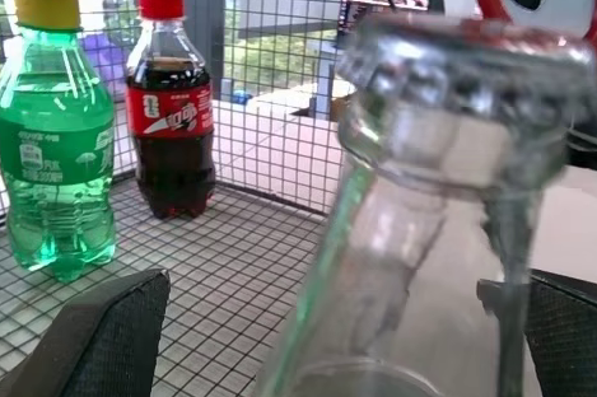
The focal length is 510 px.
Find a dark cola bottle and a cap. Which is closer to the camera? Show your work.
Dark cola bottle: pixel (167, 76), depth ≈ 32.9 cm
Cap: pixel (49, 8), depth ≈ 24.0 cm
Compare the depths: 24.0 < 32.9
Answer: cap
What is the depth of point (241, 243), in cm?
36.3
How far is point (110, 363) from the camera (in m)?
0.070
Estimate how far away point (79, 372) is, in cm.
6.2
